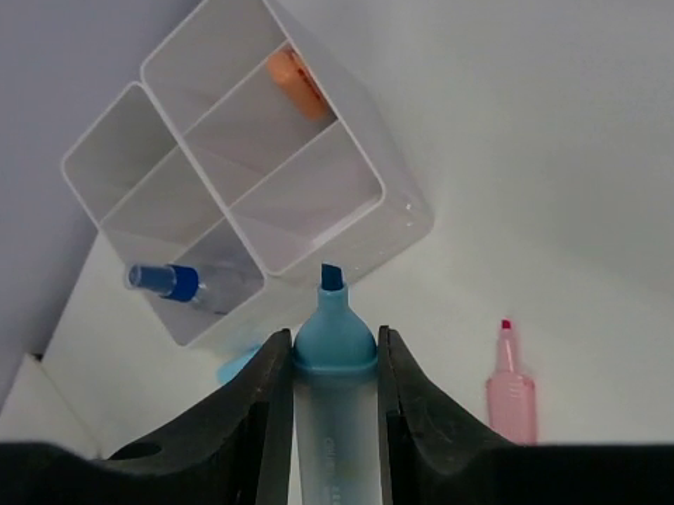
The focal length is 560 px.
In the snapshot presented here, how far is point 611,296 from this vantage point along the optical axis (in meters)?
0.301

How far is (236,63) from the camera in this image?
37.7cm

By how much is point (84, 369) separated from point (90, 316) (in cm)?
5.4

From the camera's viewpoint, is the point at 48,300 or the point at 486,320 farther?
the point at 48,300

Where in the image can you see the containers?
(329,254)

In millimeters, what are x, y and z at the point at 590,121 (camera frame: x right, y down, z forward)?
(152, -78, 328)

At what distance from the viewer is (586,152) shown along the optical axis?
0.325 m

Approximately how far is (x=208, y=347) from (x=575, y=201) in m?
0.261

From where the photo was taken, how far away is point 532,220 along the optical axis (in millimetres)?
335

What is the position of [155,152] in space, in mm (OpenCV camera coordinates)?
(-132, -73, 409)

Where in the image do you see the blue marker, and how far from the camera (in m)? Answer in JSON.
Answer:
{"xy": [332, 450], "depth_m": 0.157}

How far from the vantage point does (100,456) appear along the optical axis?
0.524 meters

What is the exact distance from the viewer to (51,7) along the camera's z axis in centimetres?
50.9

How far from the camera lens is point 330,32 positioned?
0.465 meters

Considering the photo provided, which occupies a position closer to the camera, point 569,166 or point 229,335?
point 569,166

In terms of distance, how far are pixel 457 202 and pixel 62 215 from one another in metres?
0.432

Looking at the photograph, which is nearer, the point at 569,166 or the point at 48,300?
the point at 569,166

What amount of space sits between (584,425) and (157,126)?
33.1 centimetres

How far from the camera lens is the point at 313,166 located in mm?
346
